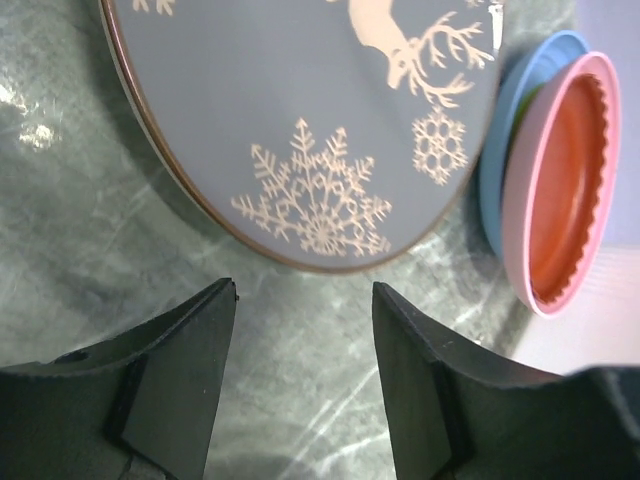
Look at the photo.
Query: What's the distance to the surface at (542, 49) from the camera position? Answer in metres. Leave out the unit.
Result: 0.269
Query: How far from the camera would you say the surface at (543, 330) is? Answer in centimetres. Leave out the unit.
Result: 36.5
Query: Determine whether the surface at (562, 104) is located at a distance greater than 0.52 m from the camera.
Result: no
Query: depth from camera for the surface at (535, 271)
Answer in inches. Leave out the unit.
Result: 13.2
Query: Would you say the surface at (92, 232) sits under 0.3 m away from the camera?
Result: yes
